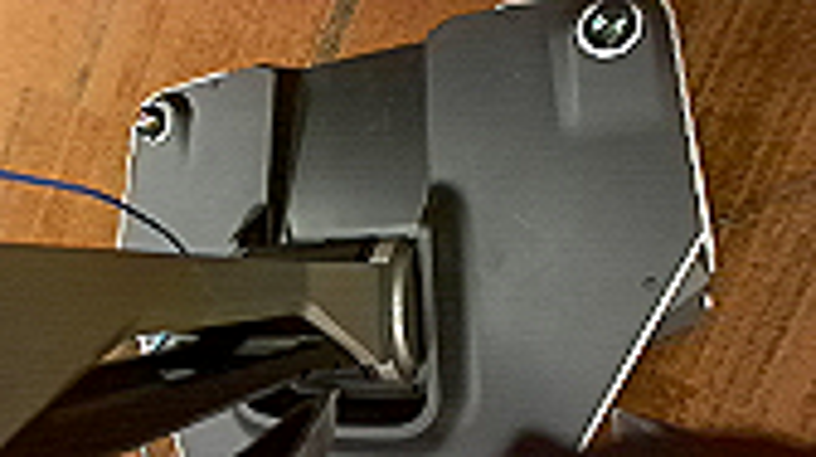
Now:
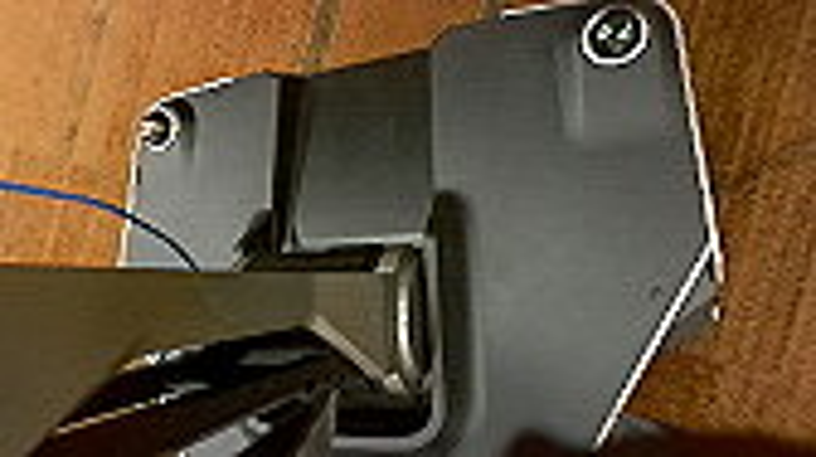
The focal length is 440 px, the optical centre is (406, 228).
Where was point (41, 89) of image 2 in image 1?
[56, 29]
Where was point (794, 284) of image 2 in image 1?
[778, 321]
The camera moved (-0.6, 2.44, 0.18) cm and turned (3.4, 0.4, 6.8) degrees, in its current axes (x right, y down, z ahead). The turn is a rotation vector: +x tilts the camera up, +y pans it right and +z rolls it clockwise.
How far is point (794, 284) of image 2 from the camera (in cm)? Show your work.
Same point in image 1: (778, 321)
Lens distortion: small
Without the rotation = (778, 321) rotated by (-3.4, -0.4, -6.8) degrees = (787, 303)
Disparity in y = 303 - 284 = 19 px
Pixels from centre = 303 - 228 = 75 px
Depth = (focal length * move down - pixels from centre * move ahead) / disparity = (440 * 2.44 - 75 * 0.18) / 19 = (1073.6 - 13.5) / 19 = 1060.1 / 19 = 55.8 cm
